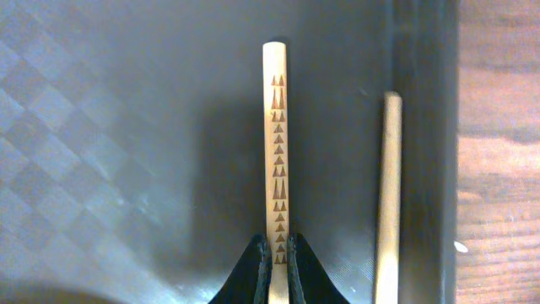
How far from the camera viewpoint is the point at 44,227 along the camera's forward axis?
0.10 metres

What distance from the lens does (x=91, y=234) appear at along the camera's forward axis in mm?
98

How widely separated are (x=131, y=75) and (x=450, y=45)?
0.366 feet

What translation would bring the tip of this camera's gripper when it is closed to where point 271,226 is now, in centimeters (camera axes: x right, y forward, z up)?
(0.1, 0.1, 0.8)

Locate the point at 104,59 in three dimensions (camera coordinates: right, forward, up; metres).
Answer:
(-0.058, 0.094, 0.032)

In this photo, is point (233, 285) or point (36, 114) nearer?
point (233, 285)

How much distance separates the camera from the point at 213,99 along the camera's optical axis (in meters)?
0.10

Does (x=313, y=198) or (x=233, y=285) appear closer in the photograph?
(x=233, y=285)

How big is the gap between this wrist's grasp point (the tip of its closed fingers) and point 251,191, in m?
0.02

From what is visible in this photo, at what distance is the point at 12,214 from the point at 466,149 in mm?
166

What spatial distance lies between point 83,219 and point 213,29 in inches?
3.22

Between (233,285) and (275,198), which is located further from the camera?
(275,198)

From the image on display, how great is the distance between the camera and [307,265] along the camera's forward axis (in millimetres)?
67

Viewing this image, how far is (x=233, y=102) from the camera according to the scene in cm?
9.6

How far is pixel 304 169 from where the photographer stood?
98 mm

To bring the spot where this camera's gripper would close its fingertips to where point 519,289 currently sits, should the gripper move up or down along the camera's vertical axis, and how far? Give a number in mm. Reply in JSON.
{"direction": "down", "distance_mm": 18}

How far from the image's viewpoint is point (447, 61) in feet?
0.31

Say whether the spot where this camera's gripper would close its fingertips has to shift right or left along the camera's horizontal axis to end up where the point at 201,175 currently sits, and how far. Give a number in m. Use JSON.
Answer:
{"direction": "left", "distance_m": 0.024}

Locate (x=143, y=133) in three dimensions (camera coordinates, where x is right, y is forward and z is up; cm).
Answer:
(-4.5, 9.6, 0.7)

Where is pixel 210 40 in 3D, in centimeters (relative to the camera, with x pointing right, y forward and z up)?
(-2.1, 9.4, 3.8)

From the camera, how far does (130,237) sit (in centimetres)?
9.9

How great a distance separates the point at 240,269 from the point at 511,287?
4.25 inches

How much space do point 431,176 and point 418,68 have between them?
0.04 m

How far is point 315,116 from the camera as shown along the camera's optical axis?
0.316 ft

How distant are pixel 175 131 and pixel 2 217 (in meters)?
0.07
